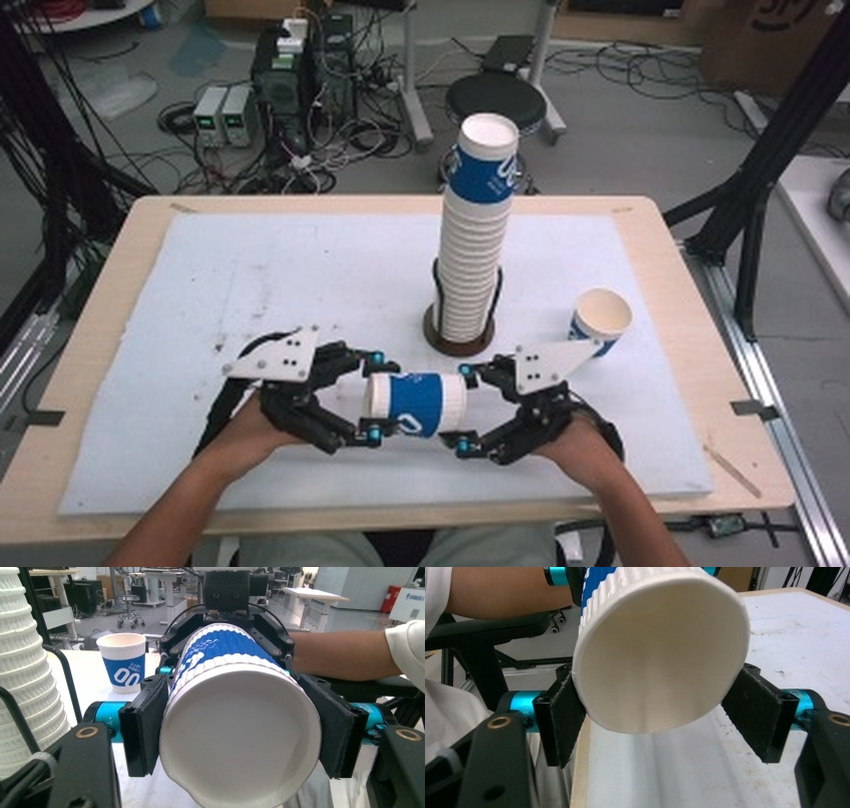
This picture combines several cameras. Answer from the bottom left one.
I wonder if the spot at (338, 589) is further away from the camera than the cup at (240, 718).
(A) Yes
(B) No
A

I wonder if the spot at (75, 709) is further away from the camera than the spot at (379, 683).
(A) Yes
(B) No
B

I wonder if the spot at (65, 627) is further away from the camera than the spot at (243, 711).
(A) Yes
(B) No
A

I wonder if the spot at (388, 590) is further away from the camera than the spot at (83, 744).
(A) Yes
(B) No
A

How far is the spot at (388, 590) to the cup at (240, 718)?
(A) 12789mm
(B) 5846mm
B

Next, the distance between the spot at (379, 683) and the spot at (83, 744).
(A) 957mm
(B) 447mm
B

